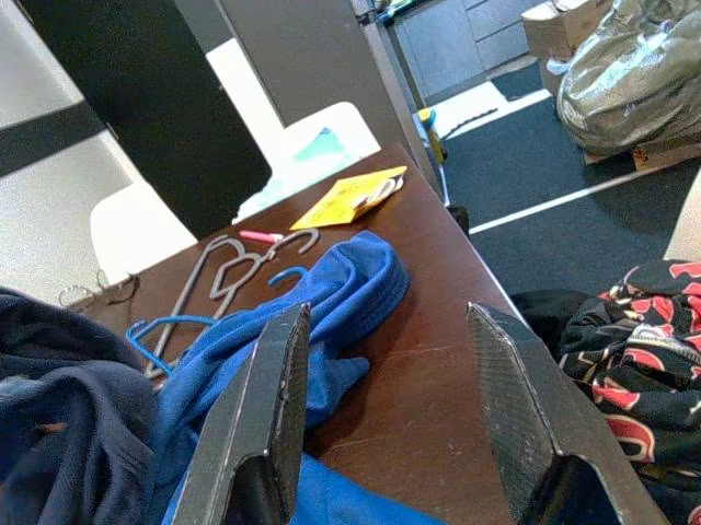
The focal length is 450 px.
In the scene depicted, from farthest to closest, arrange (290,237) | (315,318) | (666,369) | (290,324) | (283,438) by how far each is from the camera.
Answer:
(290,237) > (666,369) > (315,318) > (290,324) > (283,438)

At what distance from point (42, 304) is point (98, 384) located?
7.8cm

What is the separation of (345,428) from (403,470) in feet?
0.167

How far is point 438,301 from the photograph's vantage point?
322 millimetres

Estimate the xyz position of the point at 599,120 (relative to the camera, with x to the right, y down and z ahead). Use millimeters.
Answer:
(777, -432, 1382)

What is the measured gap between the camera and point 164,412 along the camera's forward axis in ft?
0.810

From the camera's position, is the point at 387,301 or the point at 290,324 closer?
the point at 290,324

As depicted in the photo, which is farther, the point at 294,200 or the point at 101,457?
the point at 294,200

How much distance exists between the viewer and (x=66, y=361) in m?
0.267

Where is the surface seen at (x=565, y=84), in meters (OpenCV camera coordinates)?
(0.717, -0.580, 1.476)

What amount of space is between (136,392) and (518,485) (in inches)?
8.33

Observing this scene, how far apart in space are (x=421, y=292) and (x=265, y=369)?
268mm

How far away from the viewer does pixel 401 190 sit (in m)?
0.537

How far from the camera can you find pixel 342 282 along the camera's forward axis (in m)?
0.344

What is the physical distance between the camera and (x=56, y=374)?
0.700 feet

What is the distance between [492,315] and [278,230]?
55.3 centimetres

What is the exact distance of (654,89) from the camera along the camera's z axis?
1299mm

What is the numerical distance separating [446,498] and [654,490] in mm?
267

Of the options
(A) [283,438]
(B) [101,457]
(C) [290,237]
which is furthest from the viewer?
(C) [290,237]

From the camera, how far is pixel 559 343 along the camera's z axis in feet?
1.631

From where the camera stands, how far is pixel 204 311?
520mm

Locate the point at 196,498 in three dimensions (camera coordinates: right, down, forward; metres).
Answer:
(-0.021, 0.033, 0.062)

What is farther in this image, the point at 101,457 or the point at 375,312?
the point at 375,312
